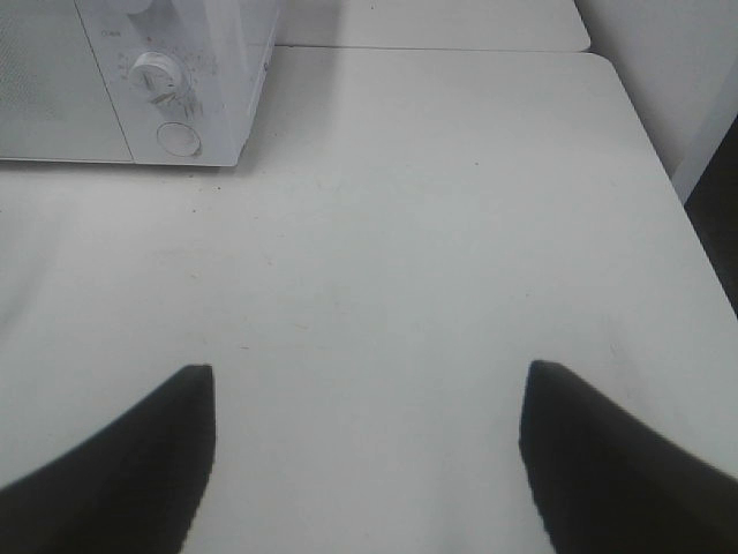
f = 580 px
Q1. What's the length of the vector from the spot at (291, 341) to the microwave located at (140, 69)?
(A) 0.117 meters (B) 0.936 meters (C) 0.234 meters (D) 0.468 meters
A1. (C)

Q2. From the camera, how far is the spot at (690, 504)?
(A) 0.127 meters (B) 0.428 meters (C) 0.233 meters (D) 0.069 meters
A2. (D)

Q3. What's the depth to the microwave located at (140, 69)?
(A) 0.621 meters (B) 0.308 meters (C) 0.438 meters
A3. (C)

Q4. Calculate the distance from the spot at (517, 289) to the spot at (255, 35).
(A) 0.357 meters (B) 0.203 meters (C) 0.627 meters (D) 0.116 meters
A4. (A)

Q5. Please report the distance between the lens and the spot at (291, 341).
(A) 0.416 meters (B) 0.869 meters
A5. (A)

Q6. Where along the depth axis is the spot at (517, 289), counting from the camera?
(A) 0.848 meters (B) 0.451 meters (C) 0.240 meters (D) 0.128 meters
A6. (B)

